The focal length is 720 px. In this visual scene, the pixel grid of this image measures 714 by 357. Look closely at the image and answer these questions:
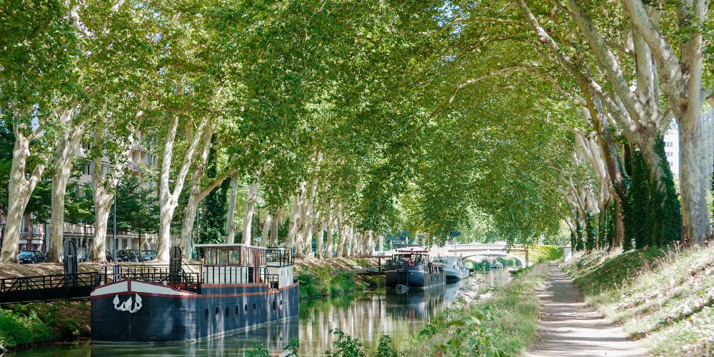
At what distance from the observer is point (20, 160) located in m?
28.2

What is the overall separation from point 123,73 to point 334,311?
17851 millimetres

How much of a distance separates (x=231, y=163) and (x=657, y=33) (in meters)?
11.3

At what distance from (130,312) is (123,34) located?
9633 millimetres

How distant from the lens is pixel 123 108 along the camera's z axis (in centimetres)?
3092

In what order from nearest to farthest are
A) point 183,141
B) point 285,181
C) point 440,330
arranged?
point 440,330 → point 285,181 → point 183,141

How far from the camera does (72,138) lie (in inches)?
1199

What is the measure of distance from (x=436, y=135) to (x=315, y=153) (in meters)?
13.4

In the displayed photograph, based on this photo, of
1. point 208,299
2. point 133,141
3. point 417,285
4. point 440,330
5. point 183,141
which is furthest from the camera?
point 417,285

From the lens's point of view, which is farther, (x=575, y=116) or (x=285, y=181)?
(x=575, y=116)

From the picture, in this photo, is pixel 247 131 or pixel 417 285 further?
pixel 417 285

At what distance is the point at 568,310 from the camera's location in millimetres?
21062

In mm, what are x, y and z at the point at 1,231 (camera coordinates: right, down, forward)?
(-31504, 4708, 64000)

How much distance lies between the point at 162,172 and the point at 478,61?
18.3m

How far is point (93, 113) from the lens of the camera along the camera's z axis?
2669cm

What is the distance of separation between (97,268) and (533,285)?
19250 mm

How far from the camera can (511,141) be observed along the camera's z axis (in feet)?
127

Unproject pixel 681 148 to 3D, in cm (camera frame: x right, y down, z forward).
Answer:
(898, -82, 2002)

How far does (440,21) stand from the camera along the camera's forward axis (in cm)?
2330

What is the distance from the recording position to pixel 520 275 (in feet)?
158

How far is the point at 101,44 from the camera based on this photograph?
2342 centimetres

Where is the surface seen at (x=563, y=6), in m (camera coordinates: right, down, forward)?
(5.79, -4.83, 20.27)

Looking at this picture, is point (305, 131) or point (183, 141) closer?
point (305, 131)
